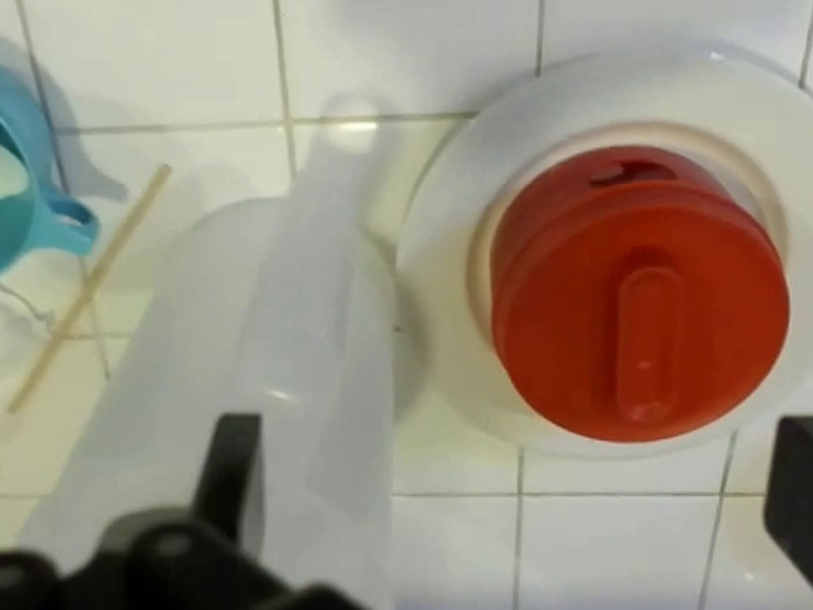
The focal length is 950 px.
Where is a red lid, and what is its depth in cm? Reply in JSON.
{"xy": [636, 266], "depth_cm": 36.1}
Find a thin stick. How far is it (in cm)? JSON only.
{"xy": [165, 172], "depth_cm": 45.4}
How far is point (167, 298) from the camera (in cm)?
39.6
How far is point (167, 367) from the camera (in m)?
0.331
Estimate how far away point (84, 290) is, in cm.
49.1
